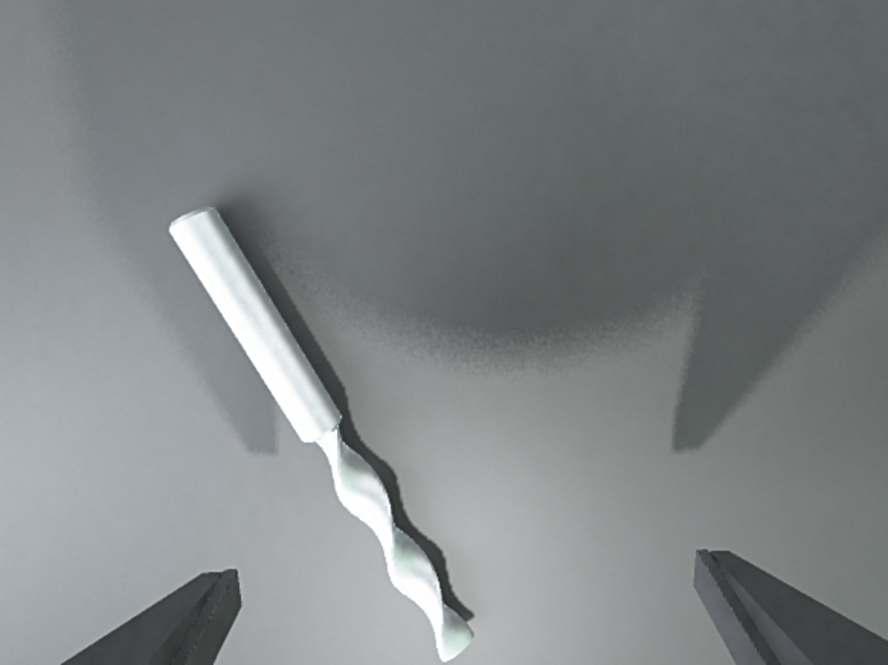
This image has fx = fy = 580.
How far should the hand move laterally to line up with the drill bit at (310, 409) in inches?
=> left 0.9 inches
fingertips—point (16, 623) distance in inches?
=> approximately 3.1 inches
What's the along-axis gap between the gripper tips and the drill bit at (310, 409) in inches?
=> approximately 0.4 inches
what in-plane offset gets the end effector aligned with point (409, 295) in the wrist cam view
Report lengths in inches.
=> left 0.3 inches / up 1.4 inches
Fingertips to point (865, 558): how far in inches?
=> approximately 2.7 inches
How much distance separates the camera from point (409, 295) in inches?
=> approximately 3.3 inches
